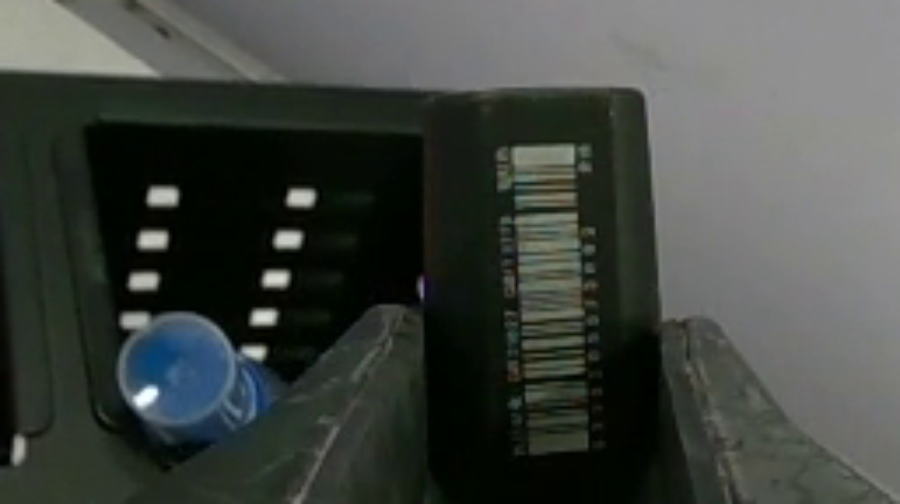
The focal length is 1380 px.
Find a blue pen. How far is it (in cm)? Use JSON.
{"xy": [187, 376], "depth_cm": 20.2}
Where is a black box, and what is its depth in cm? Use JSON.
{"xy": [33, 120], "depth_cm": 24.4}
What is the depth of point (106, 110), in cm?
25.3
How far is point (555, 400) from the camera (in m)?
0.129
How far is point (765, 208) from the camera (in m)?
0.458
